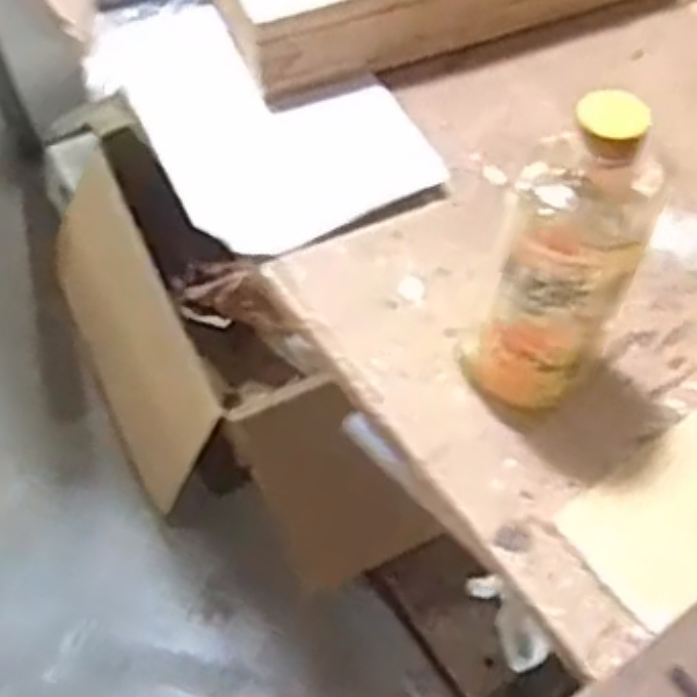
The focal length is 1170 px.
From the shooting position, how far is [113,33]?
78.1 centimetres

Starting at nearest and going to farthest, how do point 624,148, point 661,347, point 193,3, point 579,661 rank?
point 624,148 → point 579,661 → point 661,347 → point 193,3

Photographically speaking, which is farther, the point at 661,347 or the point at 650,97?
the point at 650,97

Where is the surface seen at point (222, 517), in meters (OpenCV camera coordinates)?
(-0.162, 0.217, 1.507)

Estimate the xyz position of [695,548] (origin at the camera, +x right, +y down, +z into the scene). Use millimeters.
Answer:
(182, 104, 616)

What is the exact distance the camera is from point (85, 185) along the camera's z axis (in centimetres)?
166.1

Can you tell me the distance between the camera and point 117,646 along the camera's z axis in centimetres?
149.5

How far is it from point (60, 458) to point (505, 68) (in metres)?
0.969

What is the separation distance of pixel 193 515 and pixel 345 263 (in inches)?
34.76

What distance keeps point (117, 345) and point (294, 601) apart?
0.417 m

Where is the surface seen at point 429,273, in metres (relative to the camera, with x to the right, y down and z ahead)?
(0.049, -0.045, 0.703)

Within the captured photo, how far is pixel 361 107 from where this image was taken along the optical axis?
0.781m

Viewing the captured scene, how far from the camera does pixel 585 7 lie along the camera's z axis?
0.827 meters

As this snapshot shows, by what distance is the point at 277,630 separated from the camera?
4.881ft

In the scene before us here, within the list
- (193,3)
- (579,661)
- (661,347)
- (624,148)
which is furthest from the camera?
(193,3)

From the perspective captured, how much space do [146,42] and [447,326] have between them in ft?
0.962

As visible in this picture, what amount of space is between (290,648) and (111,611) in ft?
0.769

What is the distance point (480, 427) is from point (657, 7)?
36.9 centimetres

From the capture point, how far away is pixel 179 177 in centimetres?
74.1

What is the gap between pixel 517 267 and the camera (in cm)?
57.0

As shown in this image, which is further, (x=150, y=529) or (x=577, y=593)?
(x=150, y=529)

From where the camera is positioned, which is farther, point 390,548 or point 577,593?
point 390,548

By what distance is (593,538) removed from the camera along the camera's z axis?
62.4cm
